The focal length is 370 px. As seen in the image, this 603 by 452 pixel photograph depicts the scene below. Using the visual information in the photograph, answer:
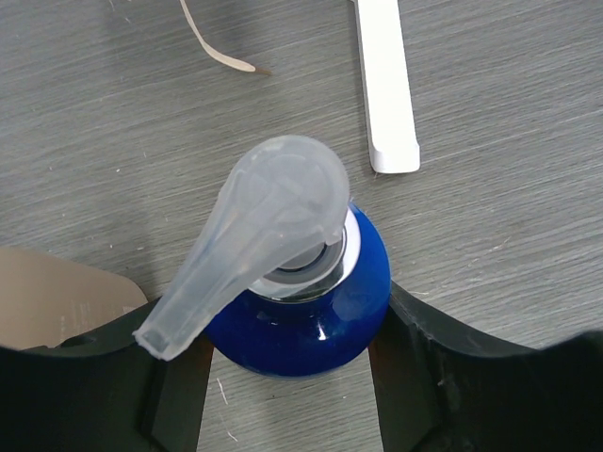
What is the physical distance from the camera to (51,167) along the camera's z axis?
278 mm

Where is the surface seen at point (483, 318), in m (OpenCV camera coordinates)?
(0.118, 0.056, 0.231)

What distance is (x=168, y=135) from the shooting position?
27.9cm

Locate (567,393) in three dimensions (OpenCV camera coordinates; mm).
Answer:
(28, 17, 38)

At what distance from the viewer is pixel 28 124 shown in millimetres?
289

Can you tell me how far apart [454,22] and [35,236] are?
0.357 metres

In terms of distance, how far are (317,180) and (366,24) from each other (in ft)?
0.815

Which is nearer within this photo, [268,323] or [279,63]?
[268,323]

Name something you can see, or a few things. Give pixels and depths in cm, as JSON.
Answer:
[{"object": "blue bottle", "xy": [311, 301], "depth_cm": 8.8}, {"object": "white flat strip", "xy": [386, 85], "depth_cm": 25.5}]

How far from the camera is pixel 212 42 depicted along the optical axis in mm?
298

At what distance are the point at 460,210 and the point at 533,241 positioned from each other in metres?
0.050

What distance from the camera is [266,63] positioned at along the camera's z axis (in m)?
0.290

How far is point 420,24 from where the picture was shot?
291 millimetres

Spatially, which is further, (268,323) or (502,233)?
(502,233)

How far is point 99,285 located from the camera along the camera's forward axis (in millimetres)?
194

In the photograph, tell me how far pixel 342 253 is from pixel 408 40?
0.864 ft

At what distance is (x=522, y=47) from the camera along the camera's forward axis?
0.280 metres

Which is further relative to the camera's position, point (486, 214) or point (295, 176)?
point (486, 214)
